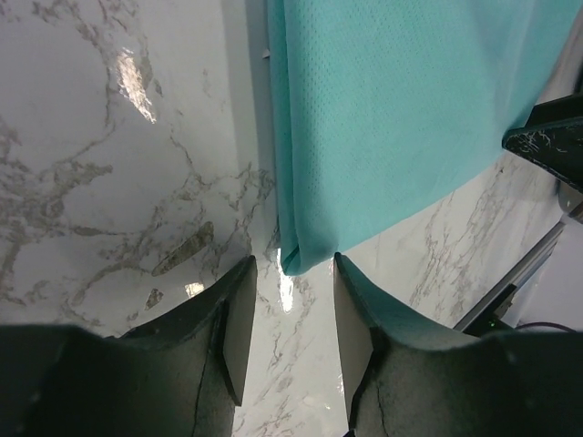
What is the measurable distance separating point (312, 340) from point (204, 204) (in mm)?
131

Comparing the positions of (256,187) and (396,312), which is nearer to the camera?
(396,312)

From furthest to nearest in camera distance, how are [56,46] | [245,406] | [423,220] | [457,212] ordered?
[457,212] > [423,220] > [245,406] > [56,46]

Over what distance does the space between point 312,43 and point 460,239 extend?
0.862 feet

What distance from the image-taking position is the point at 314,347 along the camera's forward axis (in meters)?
0.23

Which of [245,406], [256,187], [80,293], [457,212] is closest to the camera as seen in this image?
[80,293]

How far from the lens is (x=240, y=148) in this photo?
0.405 feet

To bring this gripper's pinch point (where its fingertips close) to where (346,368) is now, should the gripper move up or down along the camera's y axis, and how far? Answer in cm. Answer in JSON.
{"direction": "down", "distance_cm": 2.8}

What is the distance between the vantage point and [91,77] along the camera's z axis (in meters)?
0.09

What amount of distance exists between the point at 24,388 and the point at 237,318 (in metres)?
0.07

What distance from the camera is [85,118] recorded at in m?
0.09

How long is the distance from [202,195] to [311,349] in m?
0.14

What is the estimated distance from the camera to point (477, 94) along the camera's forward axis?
0.18 m

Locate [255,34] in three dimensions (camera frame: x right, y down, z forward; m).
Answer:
(-0.013, -0.057, 0.108)

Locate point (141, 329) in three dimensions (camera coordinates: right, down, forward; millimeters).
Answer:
(-34, 24, 78)

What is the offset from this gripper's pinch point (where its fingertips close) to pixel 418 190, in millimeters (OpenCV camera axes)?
(66, -34, 40)

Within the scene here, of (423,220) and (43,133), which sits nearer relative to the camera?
(43,133)

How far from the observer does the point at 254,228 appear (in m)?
0.14

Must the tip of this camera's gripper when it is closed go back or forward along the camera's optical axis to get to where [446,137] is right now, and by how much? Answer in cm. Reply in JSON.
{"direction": "forward", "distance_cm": 3.2}

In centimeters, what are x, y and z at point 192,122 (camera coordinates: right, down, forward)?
(-3.2, -3.0, 10.8)

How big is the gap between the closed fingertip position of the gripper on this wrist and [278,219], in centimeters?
2.0

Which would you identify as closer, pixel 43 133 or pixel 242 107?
pixel 43 133

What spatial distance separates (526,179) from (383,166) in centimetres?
29.2

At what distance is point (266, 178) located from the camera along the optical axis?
137mm

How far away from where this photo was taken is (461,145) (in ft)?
0.64

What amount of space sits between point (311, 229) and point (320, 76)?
0.189ft

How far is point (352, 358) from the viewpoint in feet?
0.33
